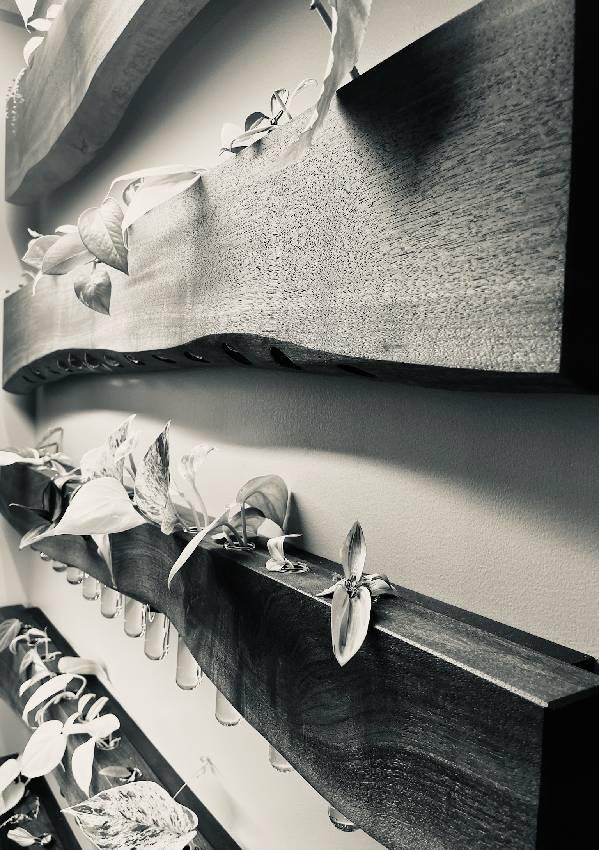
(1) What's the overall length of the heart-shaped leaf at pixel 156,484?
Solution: It's about 9.0 centimetres long.
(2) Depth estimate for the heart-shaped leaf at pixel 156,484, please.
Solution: Approximately 64.9 centimetres.
